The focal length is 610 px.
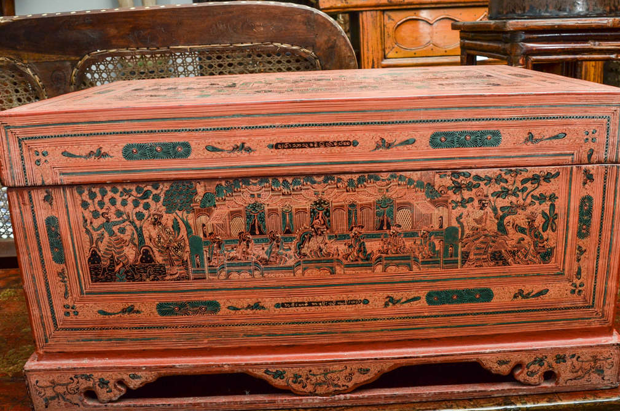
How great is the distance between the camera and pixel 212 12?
1158mm

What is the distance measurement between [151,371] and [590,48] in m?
1.17

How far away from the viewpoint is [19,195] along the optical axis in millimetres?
657

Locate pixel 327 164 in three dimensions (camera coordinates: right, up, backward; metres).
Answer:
(0.02, 0.04, -0.65)

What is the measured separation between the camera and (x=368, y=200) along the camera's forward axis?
668 millimetres

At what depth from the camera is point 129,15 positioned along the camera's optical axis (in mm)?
1162

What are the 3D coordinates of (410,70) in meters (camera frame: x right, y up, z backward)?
(0.16, 0.21, -0.94)

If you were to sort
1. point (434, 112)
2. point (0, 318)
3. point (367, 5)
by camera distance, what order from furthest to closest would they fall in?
point (367, 5), point (0, 318), point (434, 112)

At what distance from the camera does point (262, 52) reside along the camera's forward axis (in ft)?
3.93

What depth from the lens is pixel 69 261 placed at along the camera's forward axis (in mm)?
676

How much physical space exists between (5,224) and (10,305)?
0.39m

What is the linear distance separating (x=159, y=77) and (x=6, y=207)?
0.45 meters

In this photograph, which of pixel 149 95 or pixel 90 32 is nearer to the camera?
pixel 149 95

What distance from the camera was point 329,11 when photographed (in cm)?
236

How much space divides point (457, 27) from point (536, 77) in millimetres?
931

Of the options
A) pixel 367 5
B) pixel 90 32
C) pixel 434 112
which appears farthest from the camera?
pixel 367 5

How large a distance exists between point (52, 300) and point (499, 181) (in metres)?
0.51

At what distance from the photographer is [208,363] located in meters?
0.70

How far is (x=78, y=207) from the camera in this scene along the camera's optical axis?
66cm

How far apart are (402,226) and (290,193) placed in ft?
0.42

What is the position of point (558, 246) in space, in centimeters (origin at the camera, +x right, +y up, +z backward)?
(28, -5, -68)

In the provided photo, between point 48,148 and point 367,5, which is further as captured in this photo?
point 367,5
